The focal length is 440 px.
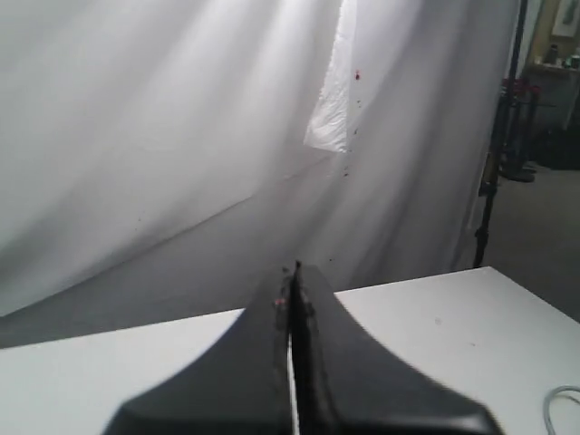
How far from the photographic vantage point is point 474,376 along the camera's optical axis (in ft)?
2.35

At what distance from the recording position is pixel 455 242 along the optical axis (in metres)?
1.52

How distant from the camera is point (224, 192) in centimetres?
101.3

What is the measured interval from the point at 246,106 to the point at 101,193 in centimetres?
33.9

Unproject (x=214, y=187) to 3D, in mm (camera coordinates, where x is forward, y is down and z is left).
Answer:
(993, -23, 165)

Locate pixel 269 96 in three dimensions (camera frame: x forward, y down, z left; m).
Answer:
(0.972, -0.220, 0.041)

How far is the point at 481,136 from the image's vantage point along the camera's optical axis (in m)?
1.38

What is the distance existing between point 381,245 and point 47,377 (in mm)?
961

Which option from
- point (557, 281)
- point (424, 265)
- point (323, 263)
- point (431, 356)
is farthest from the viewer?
point (557, 281)

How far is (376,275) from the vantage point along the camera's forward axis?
1386 millimetres

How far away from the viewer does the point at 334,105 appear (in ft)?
3.44

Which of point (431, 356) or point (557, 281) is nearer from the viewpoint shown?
point (431, 356)

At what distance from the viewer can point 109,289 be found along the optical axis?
3.147 ft

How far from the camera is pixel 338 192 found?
1.19 meters

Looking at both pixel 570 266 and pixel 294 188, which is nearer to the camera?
pixel 294 188

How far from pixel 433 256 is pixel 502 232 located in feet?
4.66

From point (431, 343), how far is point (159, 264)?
0.59m

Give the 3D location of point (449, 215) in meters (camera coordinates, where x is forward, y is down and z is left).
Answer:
(1.452, 0.058, -0.524)

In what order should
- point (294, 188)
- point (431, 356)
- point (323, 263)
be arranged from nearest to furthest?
point (431, 356) → point (294, 188) → point (323, 263)

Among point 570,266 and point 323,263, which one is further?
point 570,266

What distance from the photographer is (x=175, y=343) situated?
0.70 m

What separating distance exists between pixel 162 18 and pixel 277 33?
9.29 inches

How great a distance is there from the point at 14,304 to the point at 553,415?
3.075 ft
